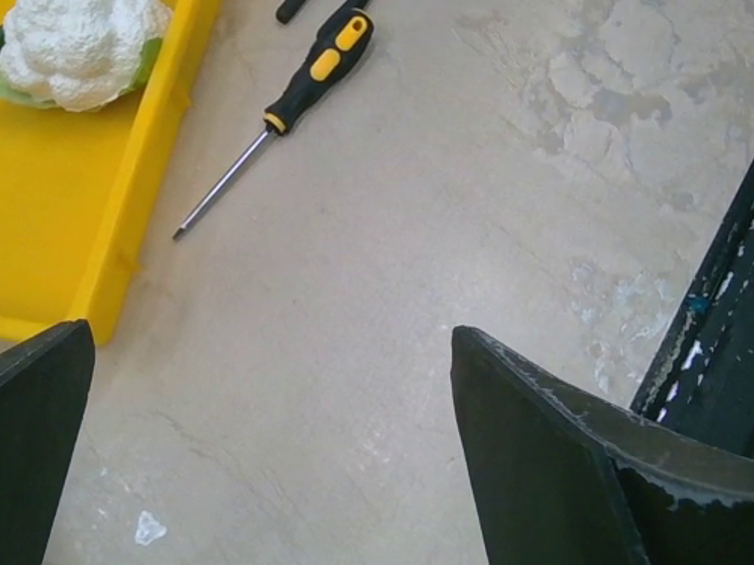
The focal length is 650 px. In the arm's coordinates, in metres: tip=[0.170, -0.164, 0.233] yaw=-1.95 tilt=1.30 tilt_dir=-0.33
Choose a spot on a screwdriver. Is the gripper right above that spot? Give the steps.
Screwdriver: at (343, 37)
Going straight down, the gripper lands at: (363, 460)
Error right in the picture ~ 0.001 m
Error up in the picture ~ 0.263 m
Picture right, in the arm's axes = (cos(yaw), sin(yaw)) = (cos(-1.95), sin(-1.95)) = (-0.370, -0.929)
Picture up, in the arm's axes = (-sin(yaw), cos(yaw)) = (0.929, -0.370)
Move = error right * picture right + error up * picture up = 0.001 * (-0.370, -0.929) + 0.263 * (0.929, -0.370) = (0.244, -0.098) m
Target = tip + move = (0.170, -0.164) + (0.244, -0.098) = (0.414, -0.262) m
Length of the move = sqrt(0.244**2 + (-0.098)**2) = 0.263 m
Lined up (within 0.02 m)? 0.263 >= 0.02, so no
